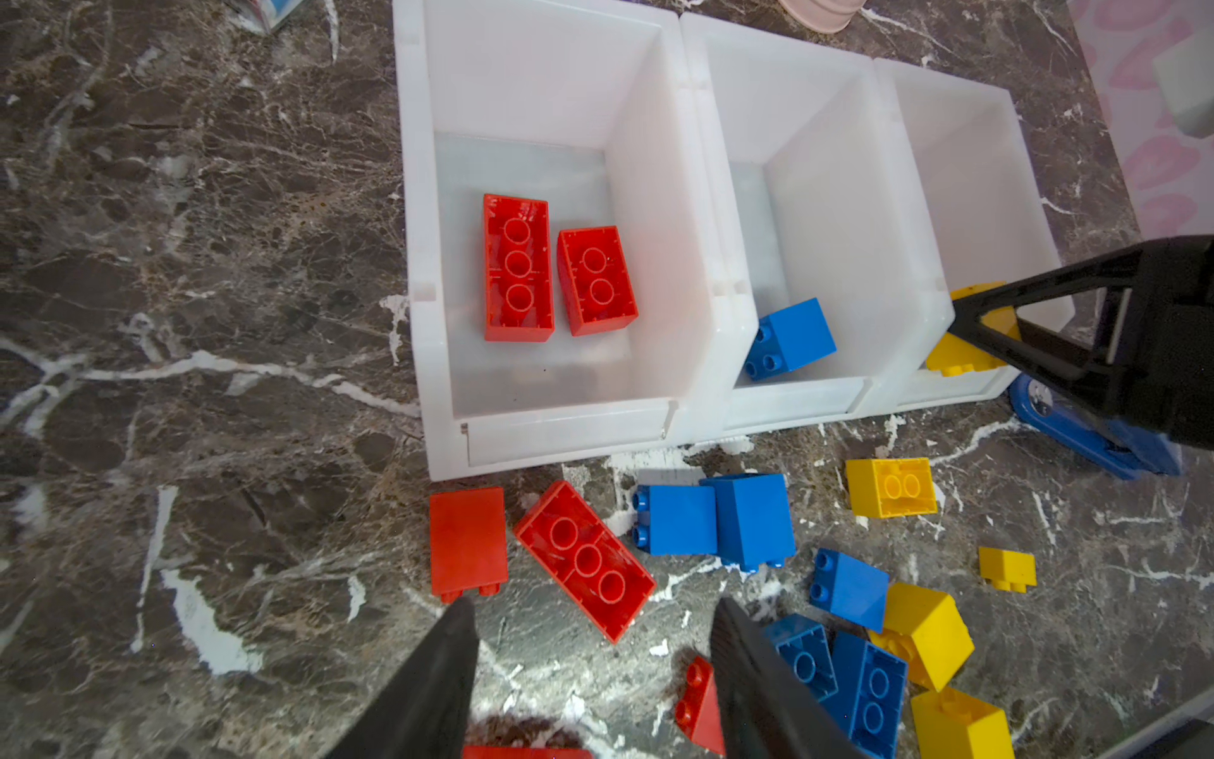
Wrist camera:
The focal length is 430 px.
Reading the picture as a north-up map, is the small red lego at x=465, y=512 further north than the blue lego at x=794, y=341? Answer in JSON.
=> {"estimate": "no"}
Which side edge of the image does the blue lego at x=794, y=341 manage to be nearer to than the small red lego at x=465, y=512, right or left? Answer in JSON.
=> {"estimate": "right"}
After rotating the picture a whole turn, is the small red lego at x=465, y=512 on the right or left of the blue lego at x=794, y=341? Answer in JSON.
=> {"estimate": "left"}
